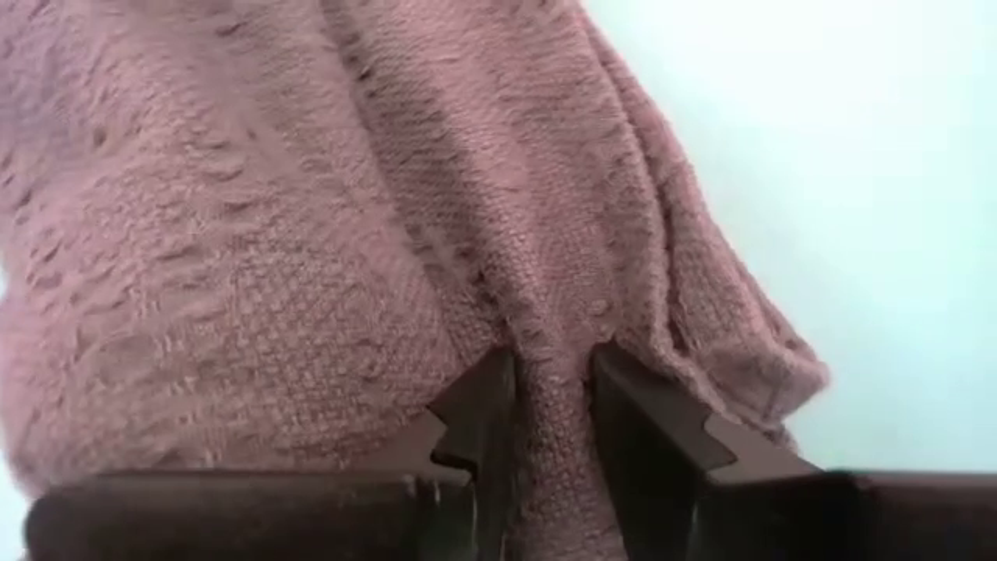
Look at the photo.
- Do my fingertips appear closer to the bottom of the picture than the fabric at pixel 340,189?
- Yes.
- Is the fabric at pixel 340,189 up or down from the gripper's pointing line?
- Up.
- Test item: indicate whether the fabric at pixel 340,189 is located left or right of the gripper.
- Left.
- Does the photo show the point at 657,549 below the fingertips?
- Yes.
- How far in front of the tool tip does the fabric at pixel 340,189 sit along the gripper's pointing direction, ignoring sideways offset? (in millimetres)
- 8 millimetres.
